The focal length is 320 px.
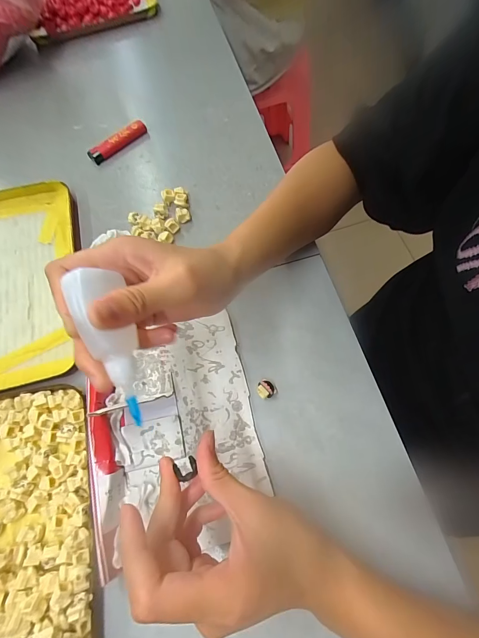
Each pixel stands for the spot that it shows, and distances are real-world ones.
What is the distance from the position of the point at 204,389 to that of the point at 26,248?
0.257m

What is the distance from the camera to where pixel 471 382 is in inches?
16.11

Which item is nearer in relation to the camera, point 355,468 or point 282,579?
point 282,579

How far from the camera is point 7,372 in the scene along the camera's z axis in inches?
12.06

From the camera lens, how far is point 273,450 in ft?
0.866

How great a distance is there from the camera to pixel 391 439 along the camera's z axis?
261 mm

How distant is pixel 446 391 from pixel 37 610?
486 mm

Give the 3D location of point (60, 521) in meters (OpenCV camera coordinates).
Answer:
(-0.141, 0.161, 0.248)

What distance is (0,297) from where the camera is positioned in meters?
0.339

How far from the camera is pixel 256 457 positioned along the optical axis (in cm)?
26.1

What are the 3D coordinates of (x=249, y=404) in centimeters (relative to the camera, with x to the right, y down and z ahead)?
(1.0, 7.8, 27.9)

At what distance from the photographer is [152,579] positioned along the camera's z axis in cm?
13.6

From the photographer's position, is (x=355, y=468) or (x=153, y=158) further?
(x=153, y=158)

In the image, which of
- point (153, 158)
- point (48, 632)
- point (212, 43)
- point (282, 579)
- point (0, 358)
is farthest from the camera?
point (212, 43)

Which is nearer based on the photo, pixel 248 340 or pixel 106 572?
pixel 106 572

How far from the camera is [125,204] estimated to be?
37.8 cm

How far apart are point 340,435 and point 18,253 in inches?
15.02

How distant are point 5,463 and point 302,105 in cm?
121.0

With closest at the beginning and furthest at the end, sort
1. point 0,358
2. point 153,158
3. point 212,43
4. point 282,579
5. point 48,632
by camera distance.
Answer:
point 282,579
point 48,632
point 0,358
point 153,158
point 212,43

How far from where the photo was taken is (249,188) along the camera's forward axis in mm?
378

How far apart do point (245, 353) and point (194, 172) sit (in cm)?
23.8

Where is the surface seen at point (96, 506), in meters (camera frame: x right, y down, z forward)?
(-0.107, 0.142, 0.236)

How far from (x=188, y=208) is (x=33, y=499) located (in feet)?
1.027
